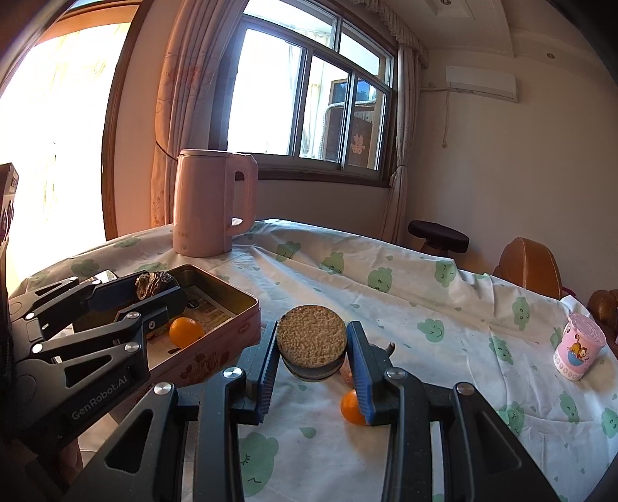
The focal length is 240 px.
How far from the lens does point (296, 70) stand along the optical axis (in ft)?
3.935

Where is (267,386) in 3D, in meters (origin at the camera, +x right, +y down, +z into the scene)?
(-0.017, 0.045, 0.079)

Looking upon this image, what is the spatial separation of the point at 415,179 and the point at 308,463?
104.50 inches

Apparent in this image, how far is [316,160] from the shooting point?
1.588 meters

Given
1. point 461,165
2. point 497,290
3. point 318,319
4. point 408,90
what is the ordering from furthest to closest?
point 461,165, point 408,90, point 497,290, point 318,319

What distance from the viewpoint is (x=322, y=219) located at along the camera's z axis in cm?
173.9

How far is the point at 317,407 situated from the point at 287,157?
148.0 cm

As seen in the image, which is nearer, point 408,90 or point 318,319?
point 318,319

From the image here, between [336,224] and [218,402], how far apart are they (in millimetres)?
1868

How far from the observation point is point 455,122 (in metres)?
1.769

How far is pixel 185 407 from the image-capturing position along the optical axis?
6.1 centimetres

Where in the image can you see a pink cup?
(578, 350)

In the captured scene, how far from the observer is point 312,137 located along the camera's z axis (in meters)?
1.548

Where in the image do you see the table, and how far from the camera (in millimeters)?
[425,293], 369 millimeters

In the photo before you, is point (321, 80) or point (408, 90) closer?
point (321, 80)

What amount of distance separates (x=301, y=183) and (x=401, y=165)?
117.9 cm

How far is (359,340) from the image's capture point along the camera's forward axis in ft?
0.321

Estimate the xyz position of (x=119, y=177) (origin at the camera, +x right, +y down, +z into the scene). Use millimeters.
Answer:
(-850, -391, 737)

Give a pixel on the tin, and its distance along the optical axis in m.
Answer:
[231, 343], 0.220 m

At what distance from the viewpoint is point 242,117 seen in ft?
3.695
